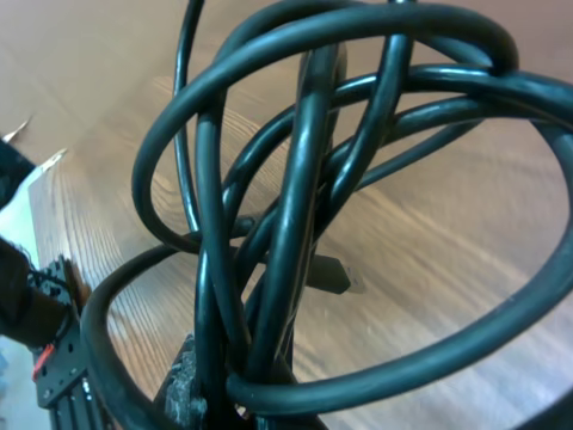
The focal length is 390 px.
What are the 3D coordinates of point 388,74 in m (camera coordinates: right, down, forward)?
(0.020, -0.028, 0.079)

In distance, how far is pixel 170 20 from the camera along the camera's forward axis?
35.16 inches

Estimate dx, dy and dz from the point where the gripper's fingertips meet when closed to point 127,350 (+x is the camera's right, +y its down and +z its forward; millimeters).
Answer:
(-173, 122, 334)

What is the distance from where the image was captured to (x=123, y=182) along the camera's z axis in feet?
2.198

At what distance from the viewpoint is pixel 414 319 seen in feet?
1.080

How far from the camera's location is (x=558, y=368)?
0.903 ft

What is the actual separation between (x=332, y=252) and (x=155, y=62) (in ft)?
2.488

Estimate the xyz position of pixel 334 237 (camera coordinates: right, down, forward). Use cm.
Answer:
(4.9, 2.3, 41.1)

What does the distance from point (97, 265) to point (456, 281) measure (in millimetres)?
473

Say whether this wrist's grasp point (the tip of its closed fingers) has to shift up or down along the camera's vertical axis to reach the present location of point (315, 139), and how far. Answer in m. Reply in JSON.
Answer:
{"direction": "up", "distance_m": 0.049}

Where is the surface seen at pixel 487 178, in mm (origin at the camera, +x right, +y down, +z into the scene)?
(187, -34, 384)

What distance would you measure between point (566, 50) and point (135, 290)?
564mm

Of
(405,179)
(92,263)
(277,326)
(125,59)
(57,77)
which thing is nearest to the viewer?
(277,326)

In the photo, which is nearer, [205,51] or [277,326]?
[277,326]

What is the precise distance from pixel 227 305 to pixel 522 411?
27.2cm

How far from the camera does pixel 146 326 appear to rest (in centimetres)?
43.9

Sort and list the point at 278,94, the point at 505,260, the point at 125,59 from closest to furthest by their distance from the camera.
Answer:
1. the point at 505,260
2. the point at 278,94
3. the point at 125,59

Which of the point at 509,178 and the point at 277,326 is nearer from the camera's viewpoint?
the point at 277,326

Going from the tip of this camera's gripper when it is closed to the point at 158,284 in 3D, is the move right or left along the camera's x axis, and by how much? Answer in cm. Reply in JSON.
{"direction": "left", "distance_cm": 15.1}

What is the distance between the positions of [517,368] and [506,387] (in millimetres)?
16

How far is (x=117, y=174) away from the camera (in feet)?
2.280

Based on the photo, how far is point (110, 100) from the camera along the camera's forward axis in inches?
35.65

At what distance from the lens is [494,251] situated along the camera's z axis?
1.112ft

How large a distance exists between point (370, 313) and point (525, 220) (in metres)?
0.150

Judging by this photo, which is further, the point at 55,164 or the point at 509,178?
the point at 55,164

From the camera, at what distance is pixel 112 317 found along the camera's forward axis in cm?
47.1

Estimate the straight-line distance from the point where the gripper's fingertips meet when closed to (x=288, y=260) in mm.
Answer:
35
